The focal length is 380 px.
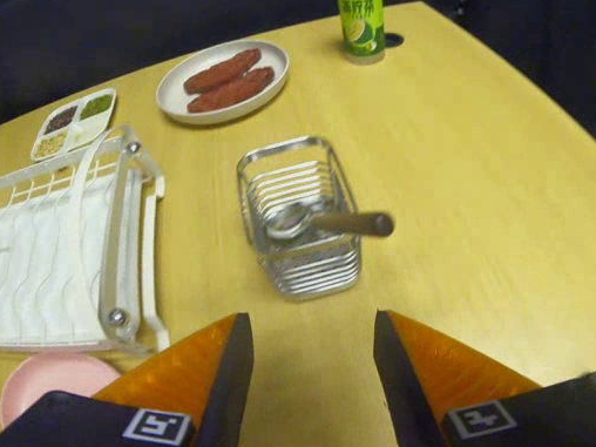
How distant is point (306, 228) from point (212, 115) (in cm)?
24.0

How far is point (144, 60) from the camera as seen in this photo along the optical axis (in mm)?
669

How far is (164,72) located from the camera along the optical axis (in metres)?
0.58

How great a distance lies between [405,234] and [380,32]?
0.33 metres

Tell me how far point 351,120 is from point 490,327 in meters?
0.30

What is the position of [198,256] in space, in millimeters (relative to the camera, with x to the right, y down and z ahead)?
(-92, 37, 349)

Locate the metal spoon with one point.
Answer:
[320,222]

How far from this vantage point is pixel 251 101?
0.43 meters

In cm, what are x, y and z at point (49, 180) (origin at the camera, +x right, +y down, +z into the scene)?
(-35.1, -5.5, 46.0)

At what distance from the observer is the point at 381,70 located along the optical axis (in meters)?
0.47

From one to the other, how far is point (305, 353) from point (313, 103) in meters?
0.33

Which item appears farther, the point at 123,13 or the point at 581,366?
the point at 123,13

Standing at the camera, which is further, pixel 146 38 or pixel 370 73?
pixel 146 38

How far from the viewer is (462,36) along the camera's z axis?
49.0 cm

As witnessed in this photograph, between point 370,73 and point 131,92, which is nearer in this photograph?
point 370,73

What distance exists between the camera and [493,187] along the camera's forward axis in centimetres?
32.8

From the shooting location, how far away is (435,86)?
43.1 centimetres

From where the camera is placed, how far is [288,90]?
478 mm
